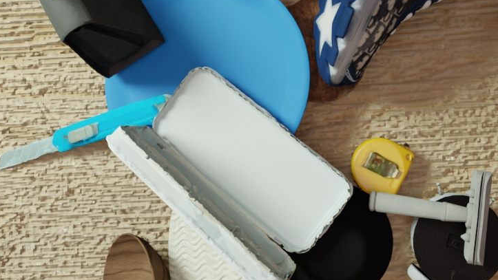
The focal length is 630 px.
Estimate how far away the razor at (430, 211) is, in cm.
62.4
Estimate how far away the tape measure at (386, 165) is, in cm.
66.6
